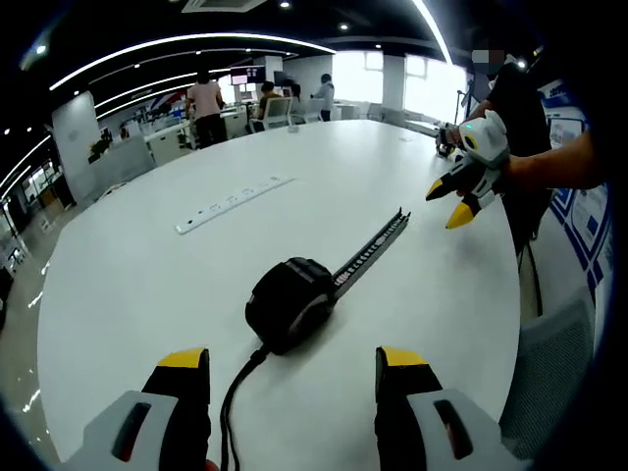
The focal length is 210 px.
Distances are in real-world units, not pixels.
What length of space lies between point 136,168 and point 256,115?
292.2cm

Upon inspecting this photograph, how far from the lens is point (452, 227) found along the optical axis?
26.5cm

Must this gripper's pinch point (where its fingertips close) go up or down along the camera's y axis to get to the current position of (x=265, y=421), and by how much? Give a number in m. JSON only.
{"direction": "down", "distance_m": 0.100}

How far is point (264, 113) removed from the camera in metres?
2.747

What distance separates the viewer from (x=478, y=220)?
385 mm

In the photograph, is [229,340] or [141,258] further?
[141,258]

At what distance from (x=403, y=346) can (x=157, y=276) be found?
0.354 meters

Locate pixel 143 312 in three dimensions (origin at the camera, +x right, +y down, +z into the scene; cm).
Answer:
(-21.9, 8.9, 21.9)

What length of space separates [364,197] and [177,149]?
3478 millimetres

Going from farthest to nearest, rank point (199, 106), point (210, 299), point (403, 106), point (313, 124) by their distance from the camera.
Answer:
point (403, 106) → point (199, 106) → point (313, 124) → point (210, 299)

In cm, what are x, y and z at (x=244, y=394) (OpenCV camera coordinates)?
(-5.4, 14.1, 16.0)

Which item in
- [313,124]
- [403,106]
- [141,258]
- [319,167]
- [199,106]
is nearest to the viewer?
[141,258]

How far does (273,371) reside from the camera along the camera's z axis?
18.1cm

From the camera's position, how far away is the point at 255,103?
320.1cm

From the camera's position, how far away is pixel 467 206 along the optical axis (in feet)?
0.790

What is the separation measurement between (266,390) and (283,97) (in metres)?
3.566

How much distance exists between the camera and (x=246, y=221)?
14.44 inches

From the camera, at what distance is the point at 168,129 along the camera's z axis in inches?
105.71

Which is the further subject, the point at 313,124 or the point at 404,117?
the point at 404,117

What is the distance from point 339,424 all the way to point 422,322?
0.153 metres

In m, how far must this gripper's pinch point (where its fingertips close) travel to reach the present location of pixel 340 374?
0.097

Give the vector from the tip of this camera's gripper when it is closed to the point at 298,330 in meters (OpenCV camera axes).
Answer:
(-0.005, 0.016, 0.065)

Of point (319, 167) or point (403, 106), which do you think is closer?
point (319, 167)

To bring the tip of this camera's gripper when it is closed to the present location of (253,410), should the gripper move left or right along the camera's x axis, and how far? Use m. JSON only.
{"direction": "left", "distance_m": 0.048}

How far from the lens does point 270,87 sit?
2760mm

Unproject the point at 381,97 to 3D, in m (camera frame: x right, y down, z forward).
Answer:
(2.186, -4.105, 4.212)

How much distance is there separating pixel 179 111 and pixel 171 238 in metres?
5.767
